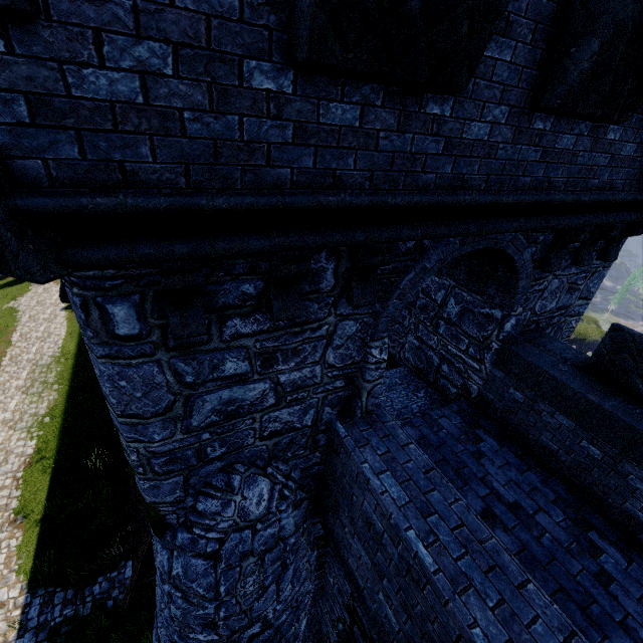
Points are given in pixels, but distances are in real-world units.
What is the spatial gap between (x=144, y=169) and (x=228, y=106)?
26.3 inches

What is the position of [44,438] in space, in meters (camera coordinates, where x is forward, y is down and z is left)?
(16.17, 5.89, 13.92)

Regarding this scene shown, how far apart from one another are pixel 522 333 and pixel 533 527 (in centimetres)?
347

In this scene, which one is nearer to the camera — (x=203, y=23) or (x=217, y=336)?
(x=203, y=23)

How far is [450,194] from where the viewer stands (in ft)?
10.6

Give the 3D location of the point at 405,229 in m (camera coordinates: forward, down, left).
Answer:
(3.34, -0.96, -0.87)

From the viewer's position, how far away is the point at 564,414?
540 centimetres

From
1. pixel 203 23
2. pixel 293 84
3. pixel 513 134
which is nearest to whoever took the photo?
pixel 203 23

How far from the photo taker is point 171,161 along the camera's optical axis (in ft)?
6.79

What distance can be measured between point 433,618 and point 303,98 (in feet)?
16.8

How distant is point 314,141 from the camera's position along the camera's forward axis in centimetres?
241

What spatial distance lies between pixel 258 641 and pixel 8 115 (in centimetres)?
796

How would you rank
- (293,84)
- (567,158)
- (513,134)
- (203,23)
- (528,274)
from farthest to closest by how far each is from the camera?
(528,274), (567,158), (513,134), (293,84), (203,23)

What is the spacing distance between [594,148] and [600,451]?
4.41m

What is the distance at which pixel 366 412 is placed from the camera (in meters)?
5.09

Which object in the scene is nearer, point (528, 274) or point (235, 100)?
point (235, 100)

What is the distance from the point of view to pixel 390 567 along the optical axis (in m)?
4.16

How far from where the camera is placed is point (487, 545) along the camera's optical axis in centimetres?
366

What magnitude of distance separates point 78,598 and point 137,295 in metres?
14.7

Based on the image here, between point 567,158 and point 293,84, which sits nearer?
point 293,84

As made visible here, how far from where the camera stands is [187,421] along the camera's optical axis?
381 cm

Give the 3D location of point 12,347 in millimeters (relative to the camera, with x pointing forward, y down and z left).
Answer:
(21844, 1741, 20990)

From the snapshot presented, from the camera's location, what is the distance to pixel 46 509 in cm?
1345
